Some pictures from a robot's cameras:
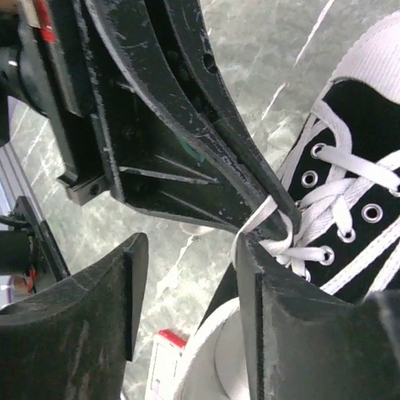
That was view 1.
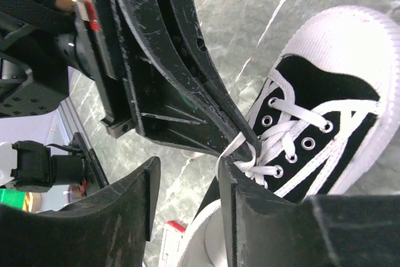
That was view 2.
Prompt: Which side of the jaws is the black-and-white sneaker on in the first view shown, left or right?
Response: right

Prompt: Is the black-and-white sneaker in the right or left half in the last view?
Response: right

